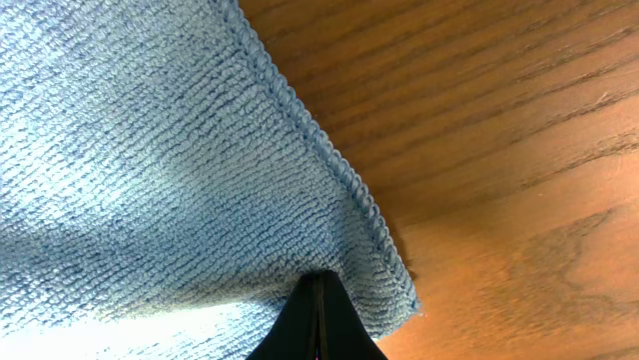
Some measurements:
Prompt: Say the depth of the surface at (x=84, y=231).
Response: It's 86 mm away.

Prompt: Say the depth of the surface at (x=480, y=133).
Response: It's 86 mm away.

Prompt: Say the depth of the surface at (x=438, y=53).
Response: It's 80 mm away.

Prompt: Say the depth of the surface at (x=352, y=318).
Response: It's 66 mm away.

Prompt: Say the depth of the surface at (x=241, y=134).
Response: It's 80 mm away.

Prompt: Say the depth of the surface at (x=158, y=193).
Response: It's 84 mm away.

